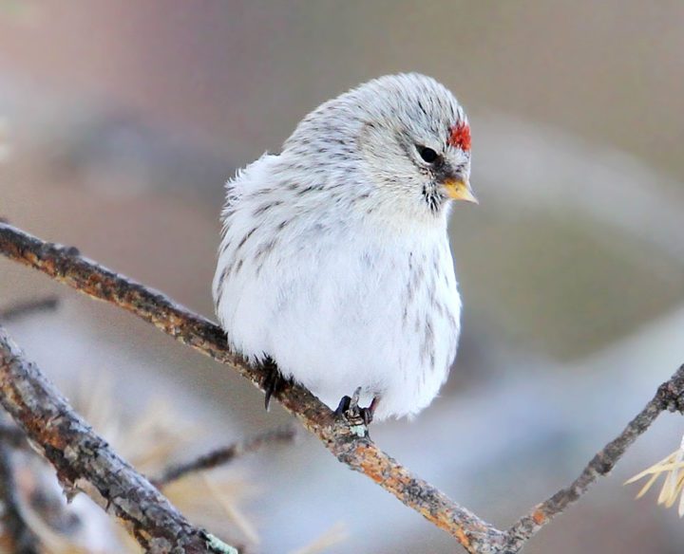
Measured from the camera, the twig near column 226, row 453 is 0.399 m away.
